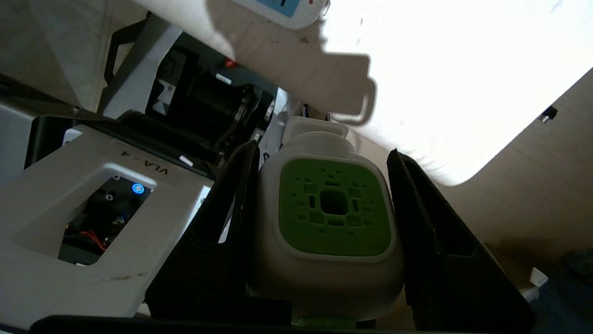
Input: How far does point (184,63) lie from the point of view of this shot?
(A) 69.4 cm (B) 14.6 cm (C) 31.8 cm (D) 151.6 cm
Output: A
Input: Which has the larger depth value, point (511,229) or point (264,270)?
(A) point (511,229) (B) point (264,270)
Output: A
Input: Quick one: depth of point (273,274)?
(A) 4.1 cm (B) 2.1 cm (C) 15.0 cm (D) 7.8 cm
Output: D
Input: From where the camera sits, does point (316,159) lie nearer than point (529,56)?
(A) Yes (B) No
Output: A
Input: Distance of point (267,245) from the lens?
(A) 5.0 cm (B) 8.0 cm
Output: B
